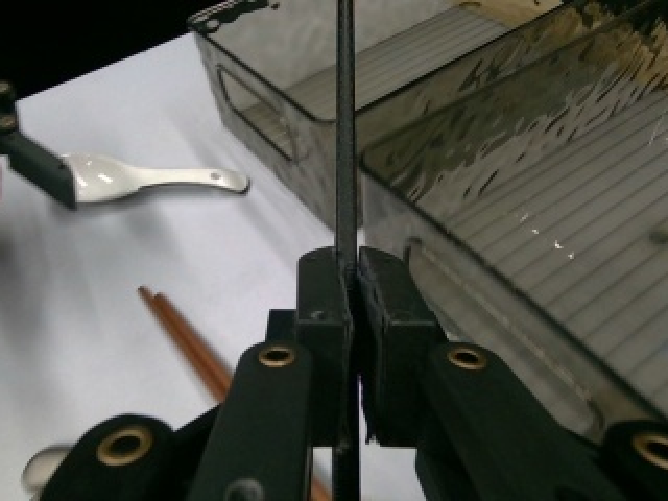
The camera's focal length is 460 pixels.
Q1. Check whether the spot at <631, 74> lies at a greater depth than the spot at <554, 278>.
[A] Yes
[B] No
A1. A

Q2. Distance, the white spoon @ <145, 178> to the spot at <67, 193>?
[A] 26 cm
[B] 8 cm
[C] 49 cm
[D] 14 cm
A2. B

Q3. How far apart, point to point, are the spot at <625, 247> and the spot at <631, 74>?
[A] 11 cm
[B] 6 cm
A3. A

